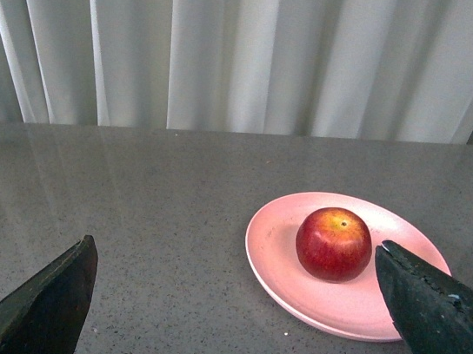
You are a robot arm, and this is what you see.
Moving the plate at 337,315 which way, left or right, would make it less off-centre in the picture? left
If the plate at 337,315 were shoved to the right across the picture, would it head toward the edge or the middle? the edge
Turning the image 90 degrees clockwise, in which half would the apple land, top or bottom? bottom
